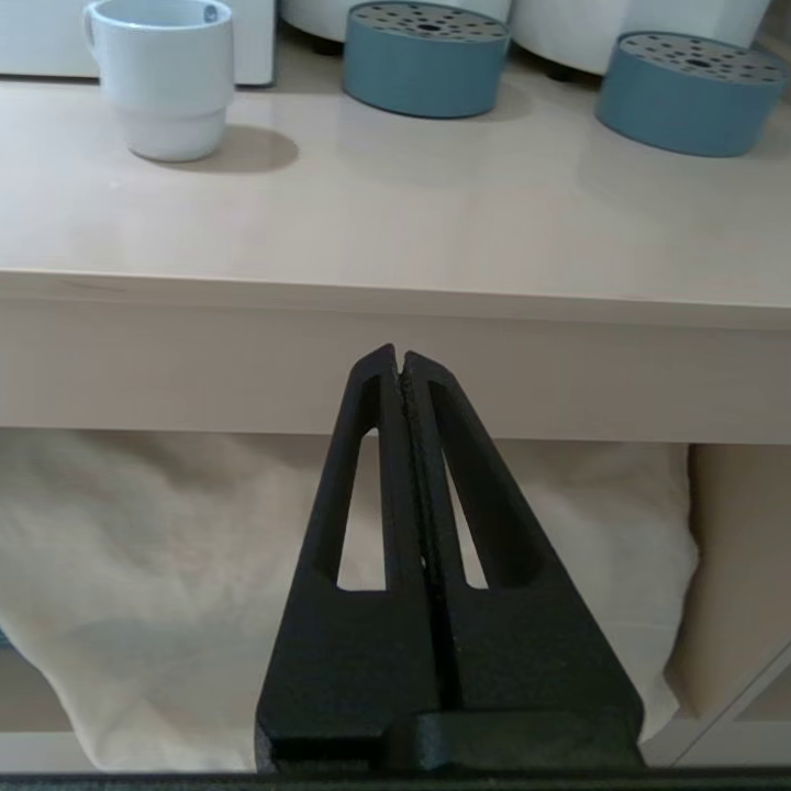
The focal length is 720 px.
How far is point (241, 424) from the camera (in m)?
0.395
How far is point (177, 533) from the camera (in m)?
0.628
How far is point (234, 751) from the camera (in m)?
0.653
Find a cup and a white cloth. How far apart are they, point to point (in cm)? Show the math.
Cup: pixel (158, 40), depth ≈ 36.4 cm
White cloth: pixel (124, 531), depth ≈ 62.7 cm
Gap in the image plane ≈ 31.2 cm
Depth gap = 62.7 − 36.4 = 26.3 cm
Distance = √(gap in the image plane² + depth gap²) = √(31.2² + 26.3²) = 40.8 cm
